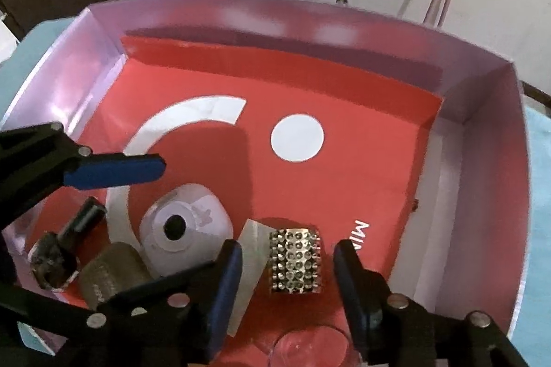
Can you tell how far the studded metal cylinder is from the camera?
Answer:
About 12.7 centimetres.
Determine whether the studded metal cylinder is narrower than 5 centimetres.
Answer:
Yes.
